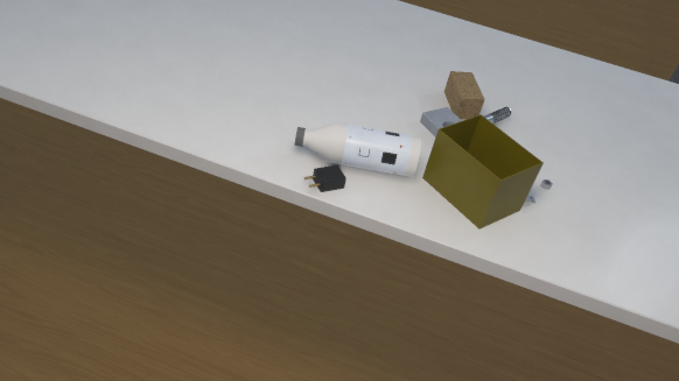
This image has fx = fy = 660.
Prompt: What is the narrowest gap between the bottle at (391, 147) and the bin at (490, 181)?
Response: About 0.7 inches

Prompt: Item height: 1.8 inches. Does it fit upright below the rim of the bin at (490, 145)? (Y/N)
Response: Y

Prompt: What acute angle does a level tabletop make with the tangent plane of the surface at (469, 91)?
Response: About 0 deg

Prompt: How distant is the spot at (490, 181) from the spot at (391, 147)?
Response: About 6.5 inches

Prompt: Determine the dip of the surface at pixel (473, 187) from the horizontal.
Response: About 90 deg

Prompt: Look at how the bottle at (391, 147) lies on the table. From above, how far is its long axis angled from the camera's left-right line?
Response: About 5 deg

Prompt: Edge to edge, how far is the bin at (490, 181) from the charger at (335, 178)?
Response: About 5.5 inches

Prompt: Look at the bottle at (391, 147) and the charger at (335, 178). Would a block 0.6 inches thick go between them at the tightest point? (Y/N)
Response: N

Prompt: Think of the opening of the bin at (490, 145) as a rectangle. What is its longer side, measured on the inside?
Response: About 5.2 inches

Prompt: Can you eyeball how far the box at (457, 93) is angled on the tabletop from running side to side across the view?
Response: About 83 deg

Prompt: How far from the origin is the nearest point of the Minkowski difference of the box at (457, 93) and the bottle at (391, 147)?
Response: About 6.7 inches

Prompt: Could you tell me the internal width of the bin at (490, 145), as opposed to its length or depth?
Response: About 3.6 inches

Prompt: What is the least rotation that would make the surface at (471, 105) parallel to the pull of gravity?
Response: About 1 deg

